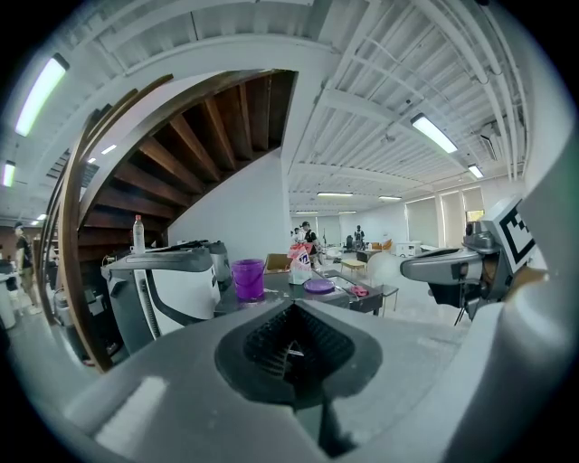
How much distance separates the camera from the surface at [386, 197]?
About 429.7cm.

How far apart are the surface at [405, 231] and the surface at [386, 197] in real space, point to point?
175.8cm

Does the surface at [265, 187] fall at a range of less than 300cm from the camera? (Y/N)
Y

